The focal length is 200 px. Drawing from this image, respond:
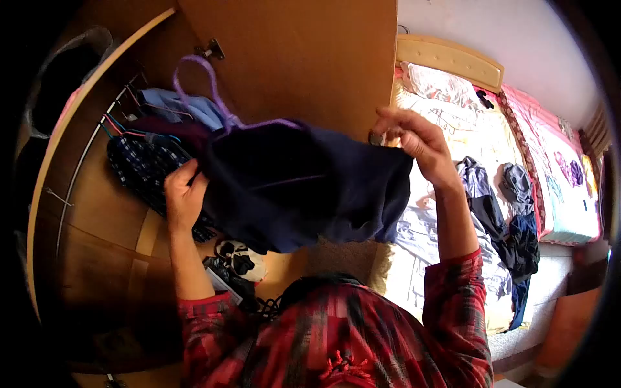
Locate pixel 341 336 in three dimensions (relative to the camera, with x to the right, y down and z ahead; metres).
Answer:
(0.038, 0.198, 0.227)

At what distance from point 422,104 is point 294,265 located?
1.521 meters

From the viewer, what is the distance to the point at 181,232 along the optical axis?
0.227 m

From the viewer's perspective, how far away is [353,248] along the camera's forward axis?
4.354 ft

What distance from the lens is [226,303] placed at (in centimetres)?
32.0

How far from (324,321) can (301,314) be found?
0.047m

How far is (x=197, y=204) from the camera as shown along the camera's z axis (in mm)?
236

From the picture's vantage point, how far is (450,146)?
42.36 inches

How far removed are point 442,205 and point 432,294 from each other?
6.69 inches

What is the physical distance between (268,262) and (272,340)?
1097 millimetres

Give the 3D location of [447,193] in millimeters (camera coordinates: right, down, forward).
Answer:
(184, -4, 232)

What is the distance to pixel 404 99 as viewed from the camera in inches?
49.83

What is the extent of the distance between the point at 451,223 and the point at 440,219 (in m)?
0.029

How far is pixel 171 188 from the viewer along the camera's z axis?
0.680 ft

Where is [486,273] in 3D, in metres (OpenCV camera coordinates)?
(0.882, 0.395, 0.668)

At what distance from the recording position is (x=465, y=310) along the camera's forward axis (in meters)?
0.191

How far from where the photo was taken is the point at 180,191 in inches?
8.52
